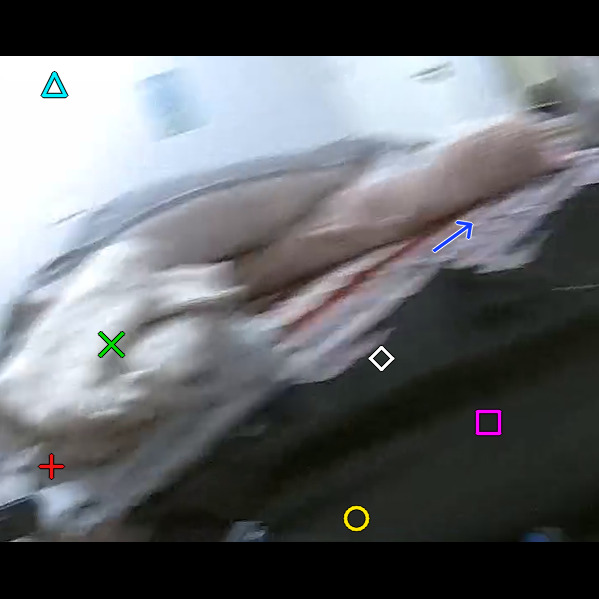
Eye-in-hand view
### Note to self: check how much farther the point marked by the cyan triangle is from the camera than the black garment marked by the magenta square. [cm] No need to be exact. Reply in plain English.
About 221 cm.

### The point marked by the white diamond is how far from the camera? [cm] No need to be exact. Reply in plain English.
Looks like 47 cm.

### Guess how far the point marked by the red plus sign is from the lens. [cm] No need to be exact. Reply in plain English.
I'd estimate 48 cm.

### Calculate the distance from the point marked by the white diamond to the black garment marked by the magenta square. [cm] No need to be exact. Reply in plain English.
Best guess: 14 cm.

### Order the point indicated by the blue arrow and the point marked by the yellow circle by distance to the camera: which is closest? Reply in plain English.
That would be the point marked by the yellow circle.

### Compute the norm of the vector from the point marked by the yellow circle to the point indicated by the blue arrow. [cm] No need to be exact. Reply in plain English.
About 77 cm.

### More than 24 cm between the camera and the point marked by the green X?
yes

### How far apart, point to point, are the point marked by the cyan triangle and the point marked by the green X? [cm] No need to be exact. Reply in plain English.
Best guess: 273 cm.

